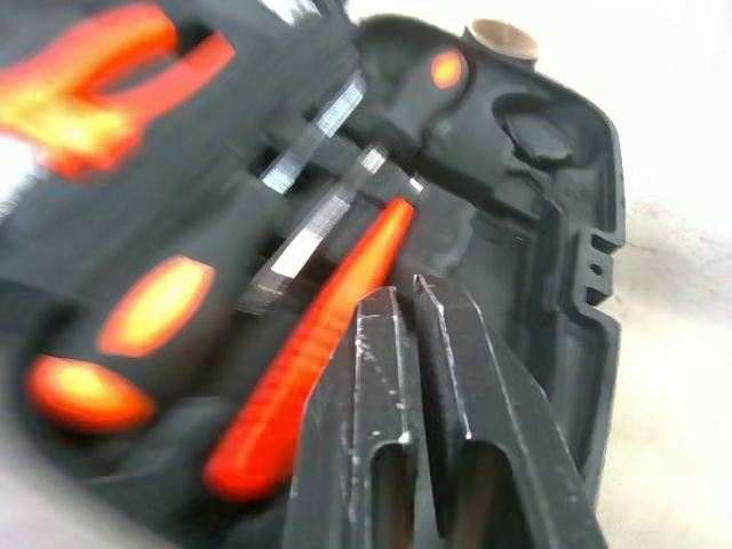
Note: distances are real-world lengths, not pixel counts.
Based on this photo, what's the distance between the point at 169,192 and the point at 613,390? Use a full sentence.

A straight line from the point at 169,192 to the point at 613,390 would be 13.7 cm long.

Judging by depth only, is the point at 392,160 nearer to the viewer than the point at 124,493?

No

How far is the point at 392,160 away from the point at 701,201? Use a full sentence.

Taking depth into account, the point at 392,160 and the point at 701,201 are 19.2 cm apart.

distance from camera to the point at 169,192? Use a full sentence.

The camera sees the point at 169,192 at a depth of 12.7 cm.

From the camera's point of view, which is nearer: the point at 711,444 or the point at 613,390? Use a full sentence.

Between the point at 711,444 and the point at 613,390, the lens is nearest to the point at 613,390.

